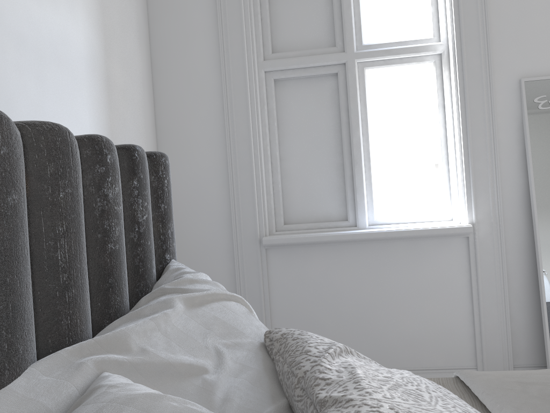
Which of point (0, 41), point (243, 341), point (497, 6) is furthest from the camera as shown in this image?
point (497, 6)

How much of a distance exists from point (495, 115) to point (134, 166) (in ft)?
6.65

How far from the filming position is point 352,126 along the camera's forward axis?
263 cm

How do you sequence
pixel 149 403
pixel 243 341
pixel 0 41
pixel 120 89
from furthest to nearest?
pixel 120 89, pixel 0 41, pixel 243 341, pixel 149 403

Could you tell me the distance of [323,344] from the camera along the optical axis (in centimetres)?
92

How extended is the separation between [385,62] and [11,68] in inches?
74.0

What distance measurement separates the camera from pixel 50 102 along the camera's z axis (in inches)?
65.9

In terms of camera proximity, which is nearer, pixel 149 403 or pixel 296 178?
pixel 149 403

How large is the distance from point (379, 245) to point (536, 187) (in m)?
0.83

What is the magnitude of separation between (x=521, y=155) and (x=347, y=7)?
1216 millimetres

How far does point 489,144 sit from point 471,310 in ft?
2.85

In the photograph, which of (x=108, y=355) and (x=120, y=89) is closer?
(x=108, y=355)

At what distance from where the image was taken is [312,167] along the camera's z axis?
274 centimetres

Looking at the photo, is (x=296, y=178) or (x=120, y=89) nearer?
(x=120, y=89)

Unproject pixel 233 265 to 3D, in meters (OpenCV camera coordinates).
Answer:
(-0.23, 0.34, 2.65)

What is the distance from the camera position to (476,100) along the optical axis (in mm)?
2471

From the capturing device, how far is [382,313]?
2.56m

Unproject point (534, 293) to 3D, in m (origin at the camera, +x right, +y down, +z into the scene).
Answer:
(1.35, 0.46, 2.47)

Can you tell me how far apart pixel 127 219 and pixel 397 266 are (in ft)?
5.90

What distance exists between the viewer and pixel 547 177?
2.40 meters

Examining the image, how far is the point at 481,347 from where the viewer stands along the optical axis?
2487mm

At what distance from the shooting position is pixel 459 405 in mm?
746

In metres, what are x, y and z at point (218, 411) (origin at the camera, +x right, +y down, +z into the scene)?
(-0.09, 0.34, 0.79)
